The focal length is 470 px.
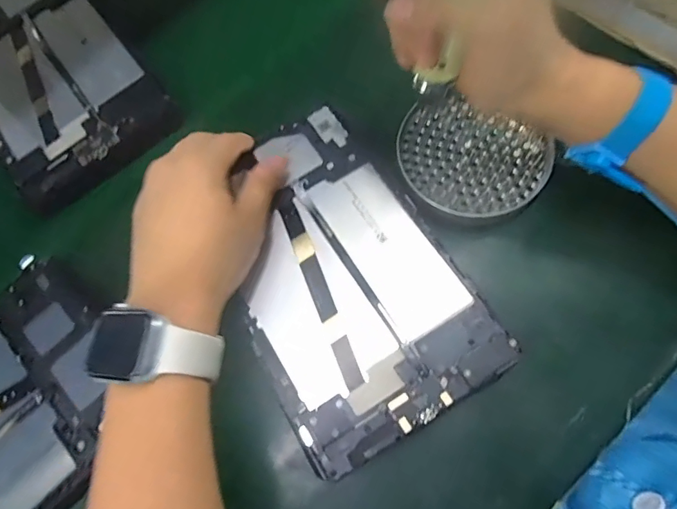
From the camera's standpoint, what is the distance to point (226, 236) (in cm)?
28.3

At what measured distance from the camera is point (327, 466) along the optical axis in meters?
0.30

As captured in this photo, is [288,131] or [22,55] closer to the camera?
[288,131]

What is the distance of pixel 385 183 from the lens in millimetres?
360

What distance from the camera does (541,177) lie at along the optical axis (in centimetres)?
36.6

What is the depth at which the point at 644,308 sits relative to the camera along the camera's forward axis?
0.34 m

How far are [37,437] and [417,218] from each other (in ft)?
1.01

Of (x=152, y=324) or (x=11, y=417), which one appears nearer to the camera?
(x=152, y=324)

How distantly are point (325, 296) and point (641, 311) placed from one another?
0.22 m

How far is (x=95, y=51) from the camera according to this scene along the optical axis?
0.42 metres

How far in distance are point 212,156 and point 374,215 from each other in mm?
124

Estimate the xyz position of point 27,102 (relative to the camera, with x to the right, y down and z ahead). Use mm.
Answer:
(-274, -134, 406)

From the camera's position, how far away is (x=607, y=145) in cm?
30.4

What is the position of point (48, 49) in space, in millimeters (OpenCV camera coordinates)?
(-265, -186, 423)

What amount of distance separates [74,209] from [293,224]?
0.594ft

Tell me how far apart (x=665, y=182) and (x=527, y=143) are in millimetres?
97

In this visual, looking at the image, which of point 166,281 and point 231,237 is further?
point 231,237

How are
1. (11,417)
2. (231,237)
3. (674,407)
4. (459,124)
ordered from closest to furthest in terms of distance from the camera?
(231,237)
(11,417)
(459,124)
(674,407)

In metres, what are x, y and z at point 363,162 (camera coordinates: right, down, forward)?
(0.018, -0.070, 0.363)

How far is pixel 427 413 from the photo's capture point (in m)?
0.30

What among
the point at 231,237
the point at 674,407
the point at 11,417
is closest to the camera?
the point at 231,237

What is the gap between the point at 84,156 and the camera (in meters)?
0.39

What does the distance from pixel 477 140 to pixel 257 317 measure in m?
0.22
